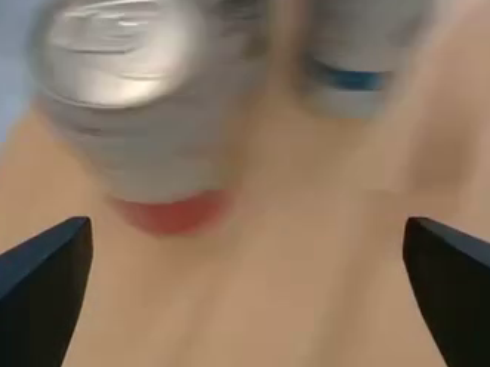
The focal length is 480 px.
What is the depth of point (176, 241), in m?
0.24
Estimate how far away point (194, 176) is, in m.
0.19
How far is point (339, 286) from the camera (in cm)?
22.2
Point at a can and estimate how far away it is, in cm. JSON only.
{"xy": [133, 102], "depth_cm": 13.8}
